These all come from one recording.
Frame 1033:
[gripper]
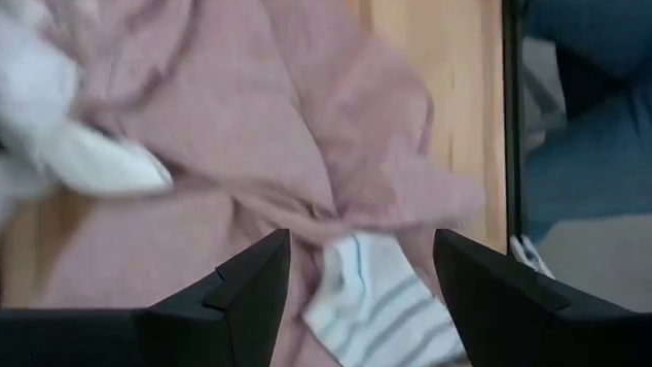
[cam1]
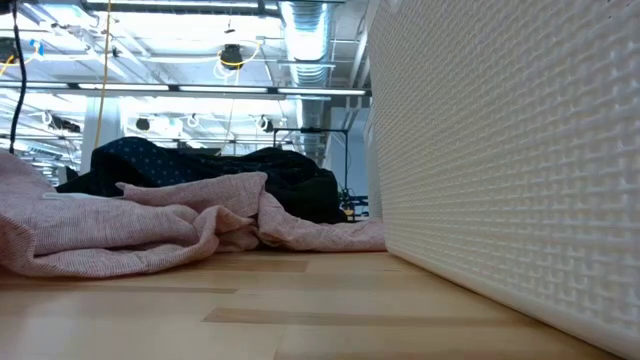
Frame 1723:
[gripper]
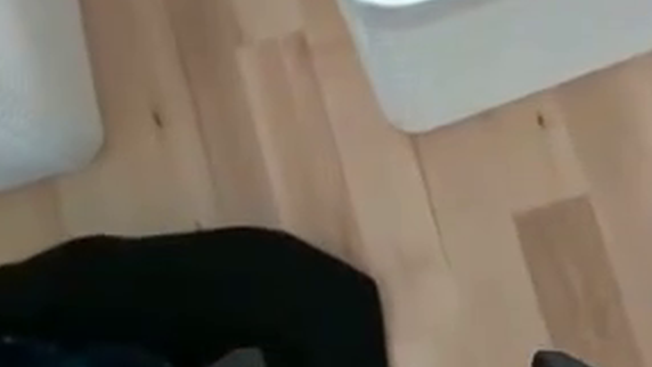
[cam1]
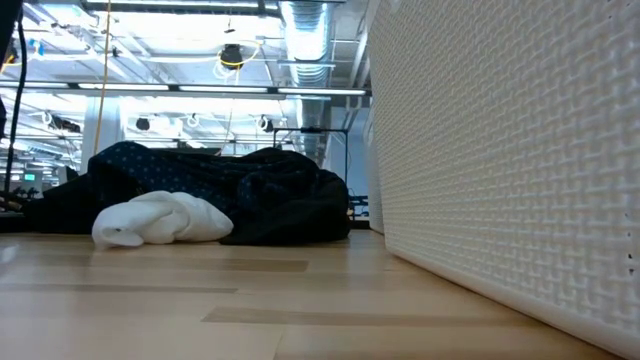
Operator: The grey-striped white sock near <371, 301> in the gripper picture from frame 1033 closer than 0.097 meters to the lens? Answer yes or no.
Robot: no
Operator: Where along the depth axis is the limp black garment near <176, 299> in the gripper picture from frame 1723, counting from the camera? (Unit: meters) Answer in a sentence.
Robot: The limp black garment near <176, 299> in the gripper picture from frame 1723 is at a depth of 0.367 meters.
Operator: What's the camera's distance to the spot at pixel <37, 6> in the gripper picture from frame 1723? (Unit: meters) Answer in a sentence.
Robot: Seen from the camera, the spot at pixel <37, 6> in the gripper picture from frame 1723 lies at a depth of 0.378 meters.
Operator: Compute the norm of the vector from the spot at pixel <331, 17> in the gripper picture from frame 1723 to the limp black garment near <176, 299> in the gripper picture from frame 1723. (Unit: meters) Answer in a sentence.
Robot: The straight-line distance between the spot at pixel <331, 17> in the gripper picture from frame 1723 and the limp black garment near <176, 299> in the gripper picture from frame 1723 is 0.198 meters.
